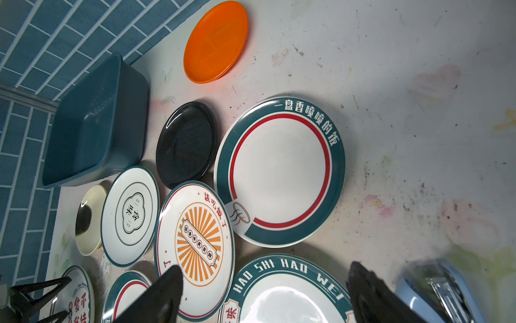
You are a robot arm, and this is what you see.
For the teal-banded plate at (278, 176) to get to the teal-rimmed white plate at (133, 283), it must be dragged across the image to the left.
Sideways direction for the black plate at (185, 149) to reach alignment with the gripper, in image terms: right.
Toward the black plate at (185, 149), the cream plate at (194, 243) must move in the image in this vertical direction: up.
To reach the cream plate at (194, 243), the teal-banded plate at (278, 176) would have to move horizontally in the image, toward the left.
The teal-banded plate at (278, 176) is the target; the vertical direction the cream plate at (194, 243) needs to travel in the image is up.
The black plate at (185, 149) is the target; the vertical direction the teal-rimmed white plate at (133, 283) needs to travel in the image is up.
